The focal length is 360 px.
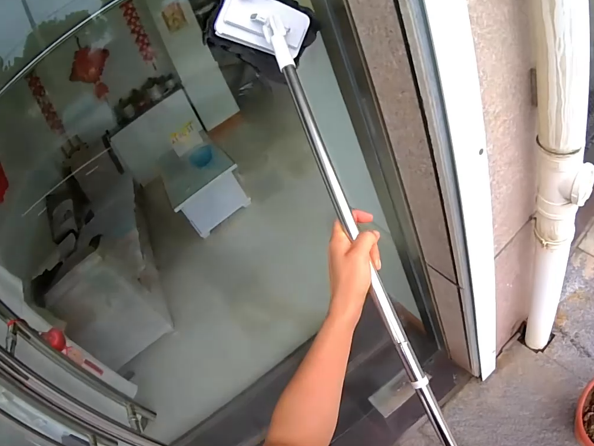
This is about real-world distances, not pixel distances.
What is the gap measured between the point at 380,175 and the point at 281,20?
46.3 cm

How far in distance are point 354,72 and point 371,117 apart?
10.3 cm

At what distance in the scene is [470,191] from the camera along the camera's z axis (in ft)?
1.969

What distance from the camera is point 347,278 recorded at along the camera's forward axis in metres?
0.410

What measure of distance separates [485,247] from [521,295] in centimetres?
57.5

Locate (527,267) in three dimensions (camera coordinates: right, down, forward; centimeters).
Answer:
(74.2, 16.4, 101.2)

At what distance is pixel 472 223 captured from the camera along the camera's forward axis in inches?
25.76

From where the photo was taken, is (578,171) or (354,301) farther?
(578,171)

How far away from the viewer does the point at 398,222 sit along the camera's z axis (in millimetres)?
945

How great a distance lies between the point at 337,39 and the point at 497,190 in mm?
487

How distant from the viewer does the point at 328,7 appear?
0.578m

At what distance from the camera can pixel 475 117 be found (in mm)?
519

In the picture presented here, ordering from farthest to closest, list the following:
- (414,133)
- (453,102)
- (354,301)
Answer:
1. (414,133)
2. (453,102)
3. (354,301)

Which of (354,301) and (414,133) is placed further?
(414,133)

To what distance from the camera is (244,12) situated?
1.620 feet

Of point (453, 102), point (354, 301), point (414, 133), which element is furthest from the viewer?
point (414, 133)

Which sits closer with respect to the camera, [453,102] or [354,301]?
[354,301]

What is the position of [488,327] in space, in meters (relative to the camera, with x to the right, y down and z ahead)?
(0.566, 0.334, 0.966)

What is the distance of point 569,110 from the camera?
1.752 feet

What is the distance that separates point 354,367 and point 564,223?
1.144 metres

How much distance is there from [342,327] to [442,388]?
3.842ft

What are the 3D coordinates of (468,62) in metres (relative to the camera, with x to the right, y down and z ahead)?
(0.246, -0.239, 0.455)

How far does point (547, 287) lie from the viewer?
92.7 centimetres
